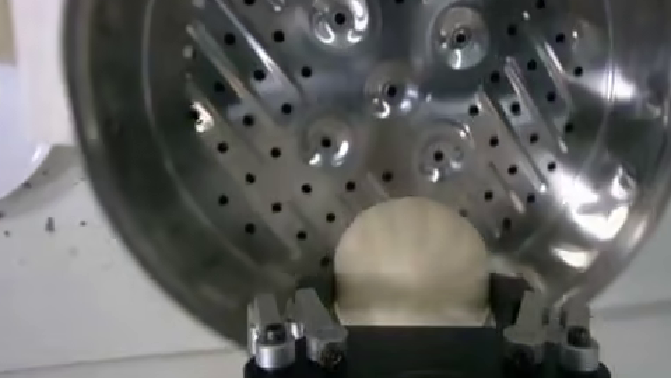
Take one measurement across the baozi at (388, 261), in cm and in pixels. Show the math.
Actual span ≈ 7.6 cm
Edge pixels: (334, 261), (489, 261)
Span in pixels = 489 − 334 = 155 px
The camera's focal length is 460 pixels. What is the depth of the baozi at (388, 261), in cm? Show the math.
Depth = focal length × actual span / span in pixels = 460 × 7.6 / 155 = 22.6 cm
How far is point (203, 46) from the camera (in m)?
0.247
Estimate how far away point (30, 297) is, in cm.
42.8
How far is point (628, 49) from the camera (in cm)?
25.2
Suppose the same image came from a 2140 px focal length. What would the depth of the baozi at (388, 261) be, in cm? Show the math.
Depth = focal length × actual span / span in pixels = 2140 × 7.6 / 155 = 104.9 cm
